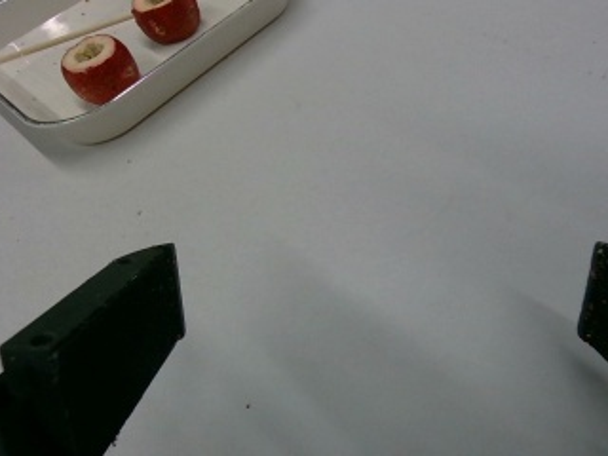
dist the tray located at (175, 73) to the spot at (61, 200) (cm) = 7.0
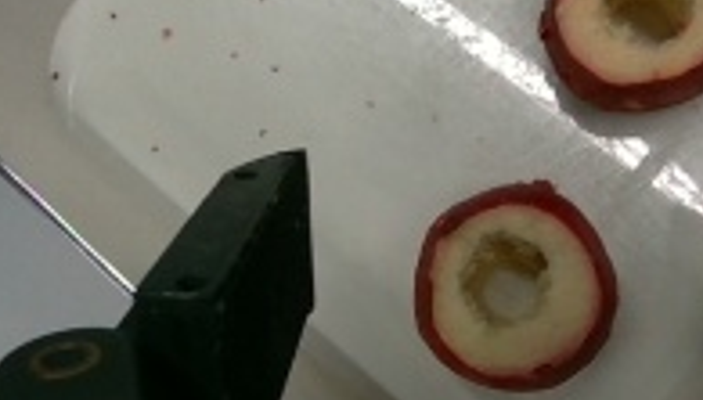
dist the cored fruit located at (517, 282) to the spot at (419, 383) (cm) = 2.8
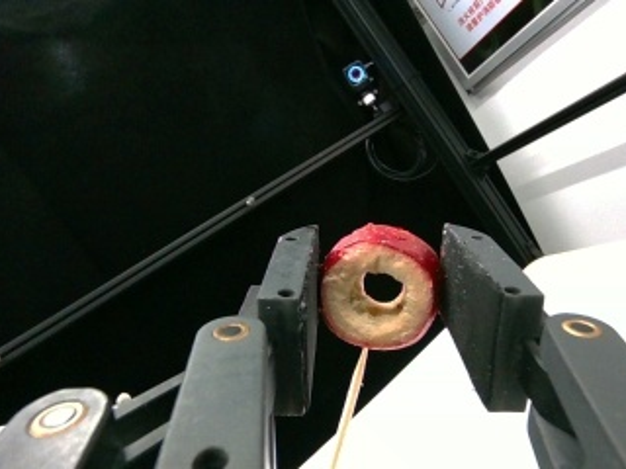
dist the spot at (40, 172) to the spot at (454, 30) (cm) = 153.4
